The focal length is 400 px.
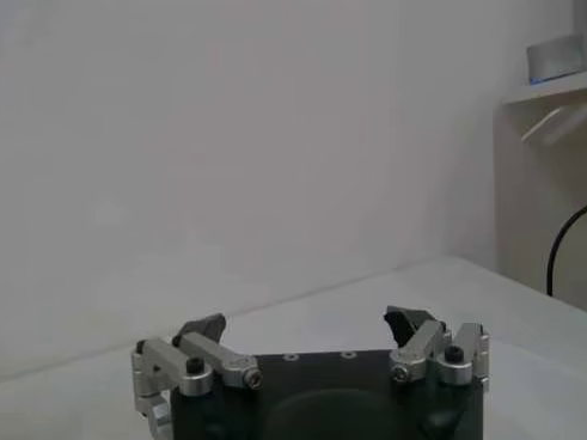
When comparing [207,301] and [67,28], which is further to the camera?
[207,301]

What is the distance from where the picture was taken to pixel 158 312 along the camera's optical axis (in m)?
0.54

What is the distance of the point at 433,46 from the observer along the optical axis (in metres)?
0.53

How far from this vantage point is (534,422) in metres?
0.25

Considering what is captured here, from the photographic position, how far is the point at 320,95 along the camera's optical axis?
52.0cm

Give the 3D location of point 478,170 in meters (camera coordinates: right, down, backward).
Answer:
(0.268, -0.072, -0.576)

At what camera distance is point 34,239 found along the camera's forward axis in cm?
50.3

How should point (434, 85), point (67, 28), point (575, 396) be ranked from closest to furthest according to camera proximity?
point (575, 396), point (67, 28), point (434, 85)

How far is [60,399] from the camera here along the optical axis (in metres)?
0.43

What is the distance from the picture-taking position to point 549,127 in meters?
0.52

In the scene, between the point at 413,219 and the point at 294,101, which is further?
the point at 413,219

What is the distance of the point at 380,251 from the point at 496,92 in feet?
0.90

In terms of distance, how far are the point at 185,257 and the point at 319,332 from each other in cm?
21.3

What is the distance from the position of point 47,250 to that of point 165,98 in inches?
9.95

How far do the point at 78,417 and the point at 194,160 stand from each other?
1.038ft

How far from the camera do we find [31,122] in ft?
1.56

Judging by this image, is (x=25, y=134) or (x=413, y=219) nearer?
(x=25, y=134)

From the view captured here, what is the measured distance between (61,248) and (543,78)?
25.75 inches

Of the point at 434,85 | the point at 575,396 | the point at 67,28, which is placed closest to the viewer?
the point at 575,396

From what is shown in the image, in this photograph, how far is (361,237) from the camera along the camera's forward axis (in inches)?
22.45

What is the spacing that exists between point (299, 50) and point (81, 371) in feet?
1.62

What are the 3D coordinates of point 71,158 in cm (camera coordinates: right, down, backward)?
(-28.2, -7.8, -49.2)

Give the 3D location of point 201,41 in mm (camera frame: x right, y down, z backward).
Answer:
(-113, -219, -484)
